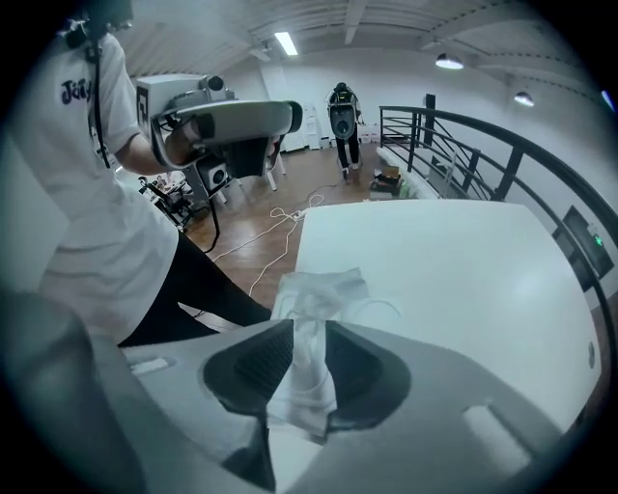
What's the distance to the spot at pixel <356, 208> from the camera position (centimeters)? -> Roughly 33.9 cm.
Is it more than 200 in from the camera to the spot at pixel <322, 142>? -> No.
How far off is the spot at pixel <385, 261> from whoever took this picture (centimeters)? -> Roughly 24.0 cm.
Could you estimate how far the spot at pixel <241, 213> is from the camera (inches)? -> Roughly 79.4 in.
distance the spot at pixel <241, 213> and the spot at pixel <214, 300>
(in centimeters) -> Roughly 183.8 cm.
